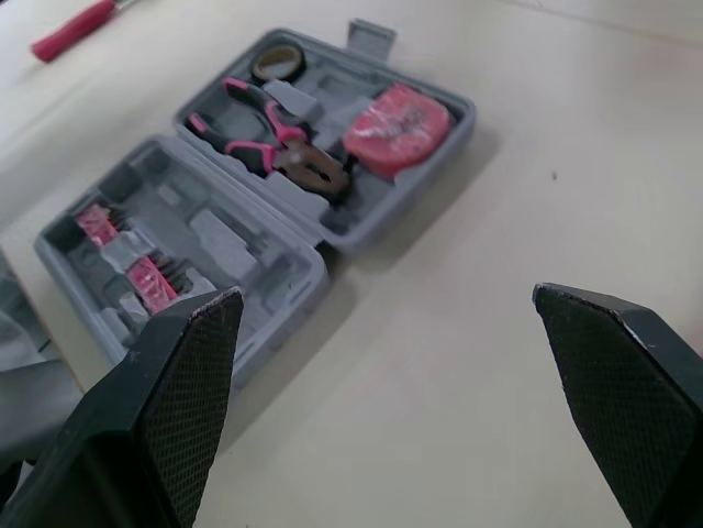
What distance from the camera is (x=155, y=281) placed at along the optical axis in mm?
255

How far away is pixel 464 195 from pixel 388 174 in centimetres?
4.5

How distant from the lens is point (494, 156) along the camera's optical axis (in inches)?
9.97

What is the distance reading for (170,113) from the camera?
35.7 centimetres

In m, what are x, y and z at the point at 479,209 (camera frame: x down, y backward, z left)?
(-0.031, -0.239, -0.071)

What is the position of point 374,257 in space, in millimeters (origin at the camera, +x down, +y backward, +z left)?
(-4, -240, -12)

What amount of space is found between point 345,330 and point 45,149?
341 millimetres

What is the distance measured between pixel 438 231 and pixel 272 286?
0.10 metres

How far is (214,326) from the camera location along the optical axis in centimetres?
8.1

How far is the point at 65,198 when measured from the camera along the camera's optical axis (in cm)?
33.6

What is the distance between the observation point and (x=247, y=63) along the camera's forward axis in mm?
340

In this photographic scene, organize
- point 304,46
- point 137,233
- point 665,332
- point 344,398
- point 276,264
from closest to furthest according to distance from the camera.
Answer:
point 665,332, point 344,398, point 276,264, point 137,233, point 304,46

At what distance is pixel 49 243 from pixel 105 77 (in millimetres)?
207

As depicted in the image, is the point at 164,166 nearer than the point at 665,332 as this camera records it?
No

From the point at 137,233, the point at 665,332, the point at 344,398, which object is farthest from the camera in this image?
the point at 137,233

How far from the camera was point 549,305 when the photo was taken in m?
0.10

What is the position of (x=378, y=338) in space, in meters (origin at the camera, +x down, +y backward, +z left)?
(0.037, -0.217, -0.013)

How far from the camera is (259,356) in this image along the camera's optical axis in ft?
0.70

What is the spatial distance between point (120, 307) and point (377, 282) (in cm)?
15.6

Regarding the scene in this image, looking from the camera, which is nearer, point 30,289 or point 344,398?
point 344,398

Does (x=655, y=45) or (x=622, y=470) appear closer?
(x=622, y=470)

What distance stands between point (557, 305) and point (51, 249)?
323 millimetres

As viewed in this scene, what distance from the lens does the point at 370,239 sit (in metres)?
0.23
